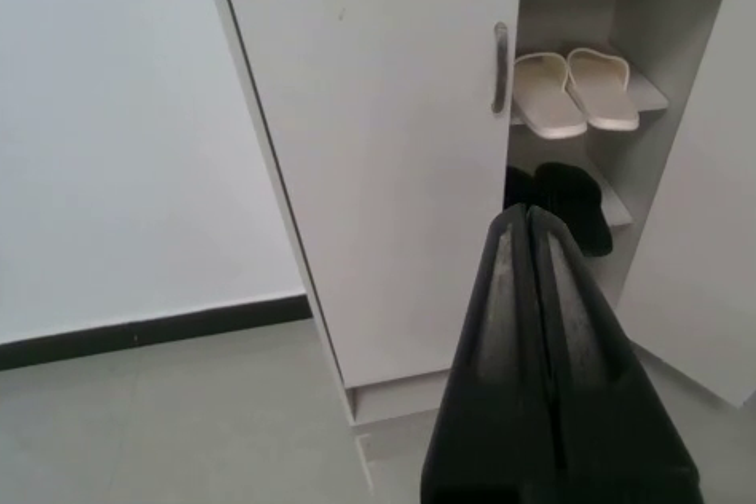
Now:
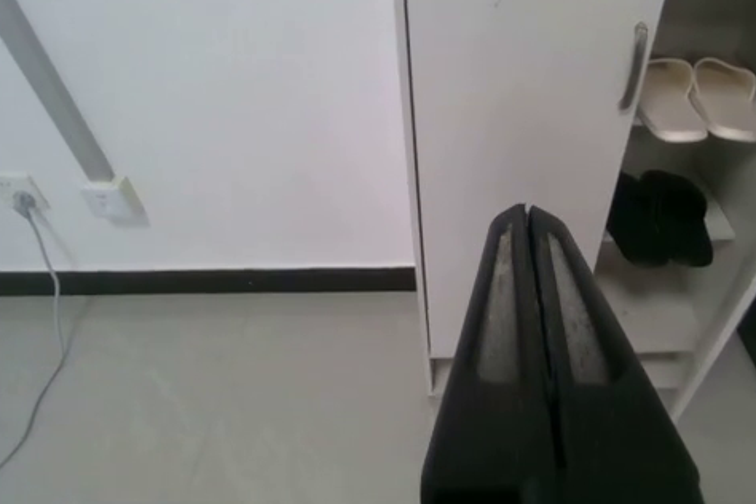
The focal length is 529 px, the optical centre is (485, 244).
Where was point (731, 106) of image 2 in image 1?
[606, 96]
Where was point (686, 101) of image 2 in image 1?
[564, 94]
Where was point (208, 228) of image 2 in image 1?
[73, 284]
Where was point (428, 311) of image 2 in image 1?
[330, 338]
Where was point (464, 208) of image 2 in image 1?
[349, 232]
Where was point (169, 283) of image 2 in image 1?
[37, 350]
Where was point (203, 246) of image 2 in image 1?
[71, 304]
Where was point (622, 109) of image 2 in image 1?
[496, 112]
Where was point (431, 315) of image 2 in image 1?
[333, 341]
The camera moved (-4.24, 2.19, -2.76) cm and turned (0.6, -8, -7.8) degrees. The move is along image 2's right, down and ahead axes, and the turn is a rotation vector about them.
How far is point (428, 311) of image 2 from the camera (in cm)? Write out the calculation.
Match in image 1: (330, 338)
Lens distortion: small
Corrected for the turn = (330, 338) rotated by (-0.6, 8, 7.8) degrees = (396, 324)
Disparity in x = 396 - 428 = -32 px
Pixels from centre = 396 - 485 = -89 px
Depth = (focal length * move right - pixels from centre * move ahead) / disparity = (529 * (-4.24) - (-89) * (-2.76)) / (-32) = (-2242.96 - 245.64) / (-32) = -2488.6 / (-32) = 77.8 cm
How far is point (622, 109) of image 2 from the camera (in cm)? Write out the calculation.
Match in image 1: (496, 112)
Lens distortion: small
Corrected for the turn = (496, 112) rotated by (-0.6, 8, 7.8) degrees = (588, 124)
Disparity in x = 588 - 622 = -34 px
Pixels from centre = 588 - 485 = 103 px
Depth = (focal length * move right - pixels from centre * move ahead) / disparity = (529 * (-4.24) - 103 * (-2.76)) / (-34) = (-2242.96 - (-284.28)) / (-34) = -1958.68 / (-34) = 57.6 cm
